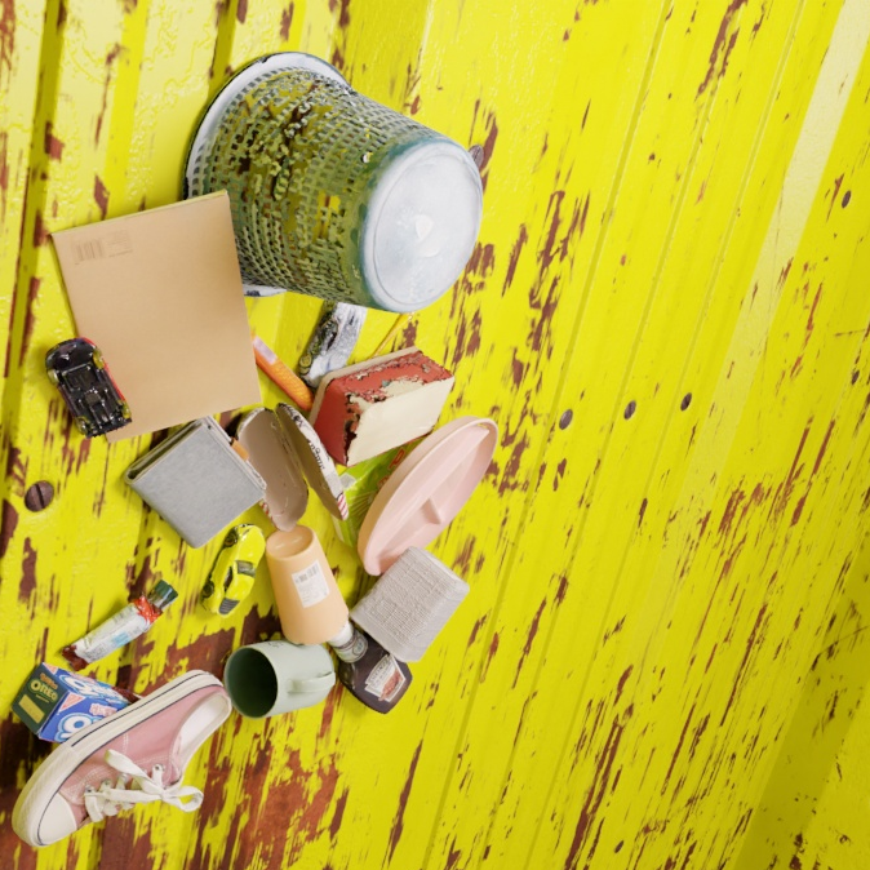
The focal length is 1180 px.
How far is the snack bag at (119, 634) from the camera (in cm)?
116.4
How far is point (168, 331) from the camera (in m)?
1.028
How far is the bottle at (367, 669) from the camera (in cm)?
147.8
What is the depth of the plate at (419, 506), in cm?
138.9
